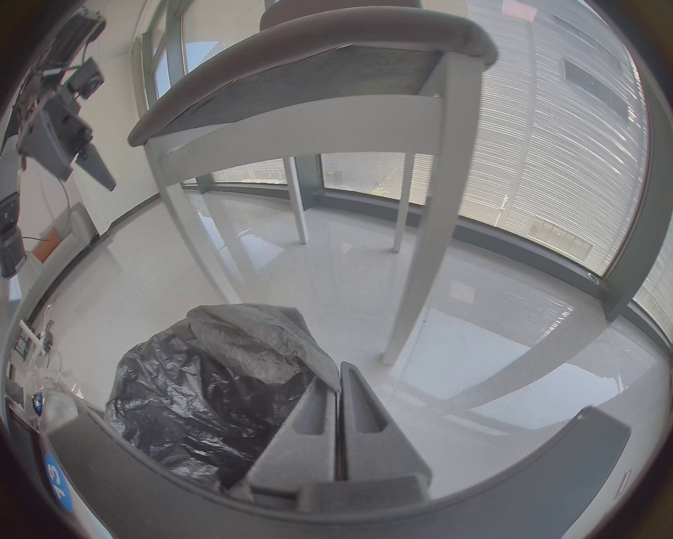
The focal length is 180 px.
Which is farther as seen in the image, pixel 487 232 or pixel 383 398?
pixel 487 232

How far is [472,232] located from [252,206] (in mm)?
1135

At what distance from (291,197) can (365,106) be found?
49.9 cm

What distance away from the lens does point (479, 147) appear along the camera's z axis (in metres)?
0.433

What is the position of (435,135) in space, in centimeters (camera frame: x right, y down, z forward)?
(6.4, -8.5, 9.0)

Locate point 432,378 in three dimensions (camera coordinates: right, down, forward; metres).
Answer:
(0.185, 0.210, 0.290)

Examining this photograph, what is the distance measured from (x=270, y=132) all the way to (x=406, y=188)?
41.5cm

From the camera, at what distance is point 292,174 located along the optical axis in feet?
1.616

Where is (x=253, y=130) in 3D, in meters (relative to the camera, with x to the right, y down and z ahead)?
(-0.063, -0.106, 0.110)

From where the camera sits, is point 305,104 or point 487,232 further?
point 487,232

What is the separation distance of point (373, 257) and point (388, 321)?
0.231 m

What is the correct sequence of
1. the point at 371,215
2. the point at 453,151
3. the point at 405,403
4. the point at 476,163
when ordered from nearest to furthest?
the point at 453,151 < the point at 405,403 < the point at 476,163 < the point at 371,215

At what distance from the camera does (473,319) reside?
0.367 m

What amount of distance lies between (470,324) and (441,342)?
98 mm

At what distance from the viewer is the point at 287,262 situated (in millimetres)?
588

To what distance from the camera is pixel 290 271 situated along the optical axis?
0.553m

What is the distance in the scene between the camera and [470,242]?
0.573 m

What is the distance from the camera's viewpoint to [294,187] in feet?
1.705

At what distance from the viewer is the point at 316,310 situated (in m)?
0.439

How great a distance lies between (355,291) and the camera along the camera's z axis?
47.3 centimetres

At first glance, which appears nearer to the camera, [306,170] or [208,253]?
[208,253]

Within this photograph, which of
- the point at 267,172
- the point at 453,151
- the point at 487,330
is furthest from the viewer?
the point at 267,172

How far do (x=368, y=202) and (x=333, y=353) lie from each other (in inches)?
24.51
